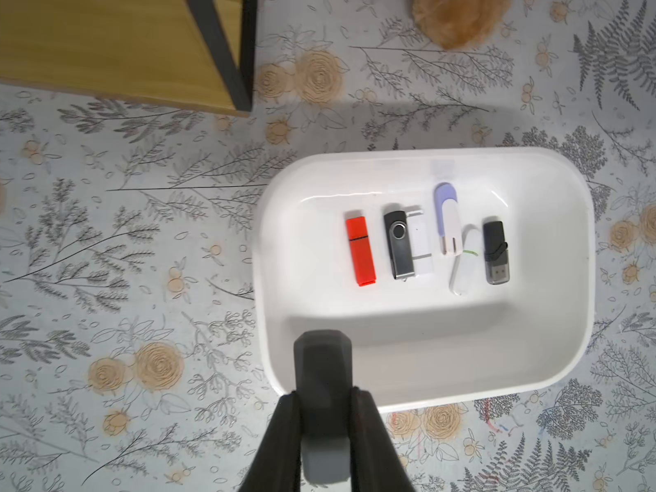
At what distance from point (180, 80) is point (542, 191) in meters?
0.298

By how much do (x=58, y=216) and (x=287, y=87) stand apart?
0.205m

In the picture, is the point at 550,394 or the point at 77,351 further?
the point at 550,394

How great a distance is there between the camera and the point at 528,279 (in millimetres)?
269

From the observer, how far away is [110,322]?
21.8cm

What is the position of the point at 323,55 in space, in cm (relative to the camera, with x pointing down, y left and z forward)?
(-15.0, 0.4, 23.1)

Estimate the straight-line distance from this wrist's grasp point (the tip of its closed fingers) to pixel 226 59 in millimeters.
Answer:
158

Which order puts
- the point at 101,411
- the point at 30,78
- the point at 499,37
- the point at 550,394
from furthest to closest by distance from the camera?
1. the point at 550,394
2. the point at 499,37
3. the point at 101,411
4. the point at 30,78

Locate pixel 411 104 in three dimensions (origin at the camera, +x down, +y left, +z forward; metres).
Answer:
(-0.117, -0.073, 0.246)

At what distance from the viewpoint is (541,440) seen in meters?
0.291

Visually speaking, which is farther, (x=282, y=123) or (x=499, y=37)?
(x=499, y=37)

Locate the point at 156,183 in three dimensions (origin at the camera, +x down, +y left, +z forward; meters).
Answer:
(-0.047, 0.138, 0.216)

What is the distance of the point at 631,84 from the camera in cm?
27.9

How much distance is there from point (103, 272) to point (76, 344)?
0.196ft

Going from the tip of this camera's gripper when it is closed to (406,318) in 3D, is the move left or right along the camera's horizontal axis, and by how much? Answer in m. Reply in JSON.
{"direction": "right", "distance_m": 0.075}

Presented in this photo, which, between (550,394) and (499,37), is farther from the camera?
(550,394)

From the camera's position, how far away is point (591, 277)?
0.219 meters

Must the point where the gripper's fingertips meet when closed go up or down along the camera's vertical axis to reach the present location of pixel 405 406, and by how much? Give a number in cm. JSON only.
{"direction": "down", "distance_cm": 5.5}

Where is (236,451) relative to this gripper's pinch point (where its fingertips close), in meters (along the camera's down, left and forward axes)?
(0.120, 0.078, 0.146)

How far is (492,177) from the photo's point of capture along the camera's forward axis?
247 mm

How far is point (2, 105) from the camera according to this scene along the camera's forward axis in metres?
0.195

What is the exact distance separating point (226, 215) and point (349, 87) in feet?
0.478

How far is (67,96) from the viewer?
7.94 inches

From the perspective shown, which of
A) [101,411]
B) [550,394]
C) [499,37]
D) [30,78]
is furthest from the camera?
[550,394]

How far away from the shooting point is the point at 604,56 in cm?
27.2

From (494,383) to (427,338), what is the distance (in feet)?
0.193
